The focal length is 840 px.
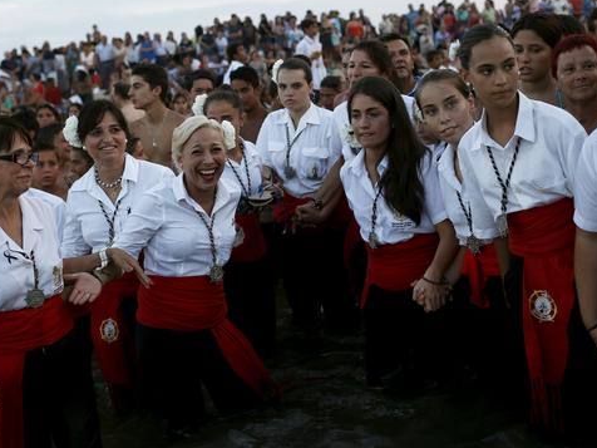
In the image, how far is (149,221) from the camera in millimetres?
5115

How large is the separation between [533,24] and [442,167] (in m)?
1.24

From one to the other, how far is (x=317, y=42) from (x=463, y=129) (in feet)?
48.8

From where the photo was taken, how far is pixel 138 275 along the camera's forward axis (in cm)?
486

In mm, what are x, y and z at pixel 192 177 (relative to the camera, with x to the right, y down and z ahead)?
(-652, -286, 5188)

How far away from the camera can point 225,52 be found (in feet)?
78.2

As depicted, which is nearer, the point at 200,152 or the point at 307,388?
the point at 200,152

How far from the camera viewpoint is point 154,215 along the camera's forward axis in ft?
16.8

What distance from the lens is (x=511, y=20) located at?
24364mm

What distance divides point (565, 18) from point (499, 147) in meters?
1.92

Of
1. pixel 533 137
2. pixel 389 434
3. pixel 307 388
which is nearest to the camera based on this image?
pixel 533 137

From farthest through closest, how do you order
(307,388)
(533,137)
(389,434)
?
(307,388)
(389,434)
(533,137)

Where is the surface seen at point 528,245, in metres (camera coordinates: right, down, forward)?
(1.16, 0.11, 4.21)

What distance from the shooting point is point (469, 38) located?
4.44 m

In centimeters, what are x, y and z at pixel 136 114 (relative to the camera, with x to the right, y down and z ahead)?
(-217, -146, 1128)

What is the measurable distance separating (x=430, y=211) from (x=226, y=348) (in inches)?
60.9

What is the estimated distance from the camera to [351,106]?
5.45m

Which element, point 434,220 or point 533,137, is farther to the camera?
point 434,220

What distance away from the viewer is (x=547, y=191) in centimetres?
408

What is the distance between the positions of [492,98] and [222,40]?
21.5 m

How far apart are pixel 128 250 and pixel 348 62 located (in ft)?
10.2

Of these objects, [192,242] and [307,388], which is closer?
[192,242]

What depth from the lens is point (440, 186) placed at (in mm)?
5138
